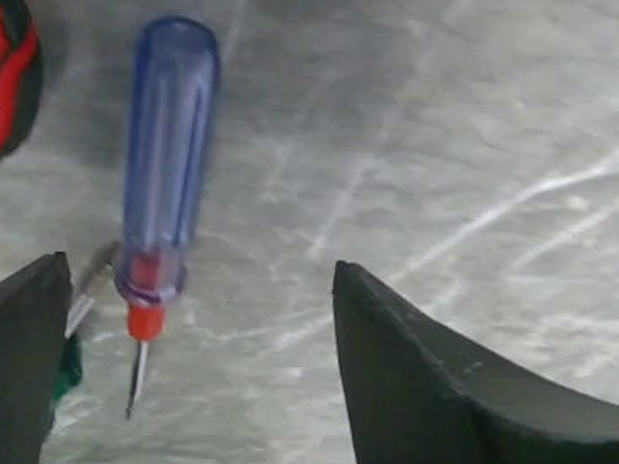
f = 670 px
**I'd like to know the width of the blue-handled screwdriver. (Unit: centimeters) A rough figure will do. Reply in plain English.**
roughly 2cm

